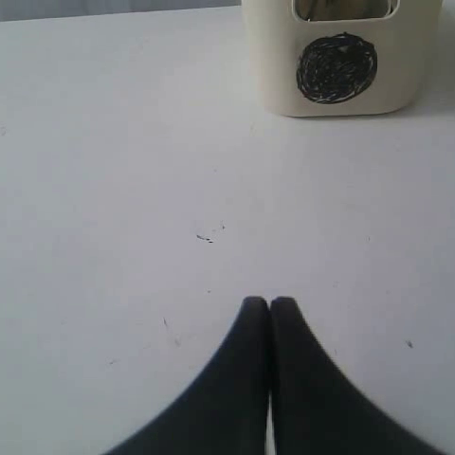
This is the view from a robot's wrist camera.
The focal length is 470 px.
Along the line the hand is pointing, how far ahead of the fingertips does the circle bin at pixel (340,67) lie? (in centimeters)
Approx. 29.9 cm.
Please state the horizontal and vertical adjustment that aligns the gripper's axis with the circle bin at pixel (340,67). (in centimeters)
To line the gripper up with the circle bin at pixel (340,67) in its own frame, it should move 6.2 cm right and 4.4 cm up.
